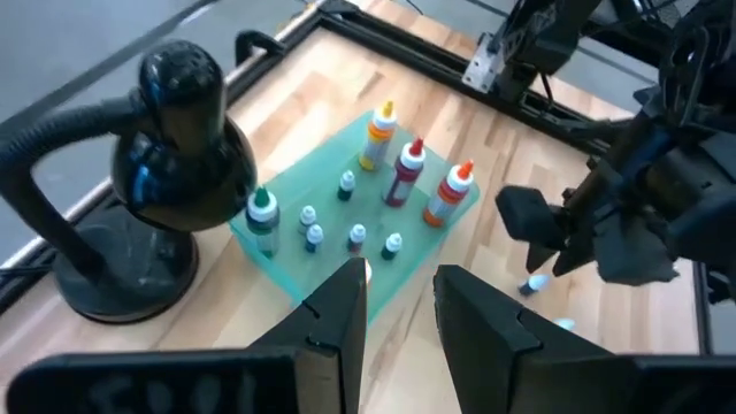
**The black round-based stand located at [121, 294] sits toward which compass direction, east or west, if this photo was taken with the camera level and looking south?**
east

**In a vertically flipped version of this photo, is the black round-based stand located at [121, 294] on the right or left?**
left

